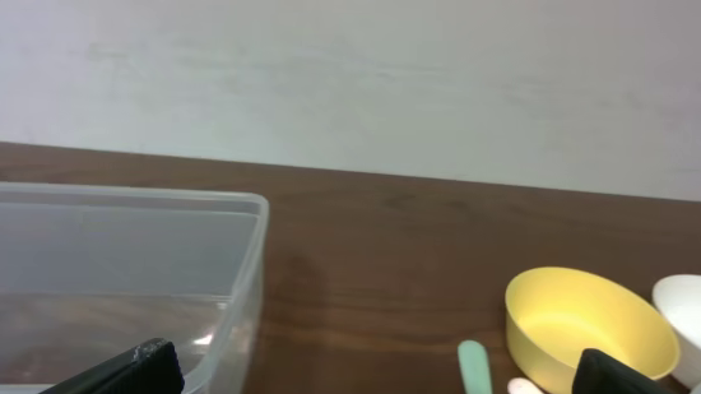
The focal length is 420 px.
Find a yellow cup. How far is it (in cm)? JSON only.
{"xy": [574, 313], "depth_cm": 35.8}
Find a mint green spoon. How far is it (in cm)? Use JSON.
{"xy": [472, 355], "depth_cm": 31.9}
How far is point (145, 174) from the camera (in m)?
0.561
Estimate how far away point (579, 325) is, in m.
0.356
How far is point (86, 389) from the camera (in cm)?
6.8
